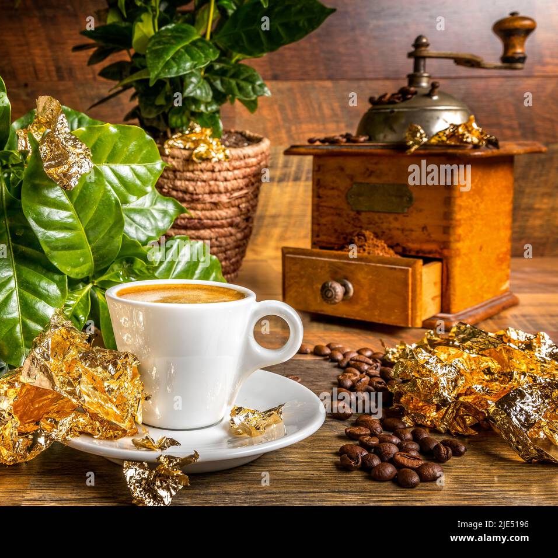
The range from the camera to the white espresso cup at (195, 351) is 469 millimeters.
Seen from the camera, the white saucer at (221, 436) lies at a depth of 473 millimeters.
In camera coordinates, the woven basket planter at (217, 198) has a depth of 725 millimeters.
Checking pixel (185, 49) against the pile of coffee beans at (396, 451), the one with less depth is the pile of coffee beans at (396, 451).
Pixel (286, 201) appears at a camera distance of 933 millimeters.
Of pixel (44, 66) and the antique coffee grinder at (414, 206), the one farther from the camera is pixel (44, 66).
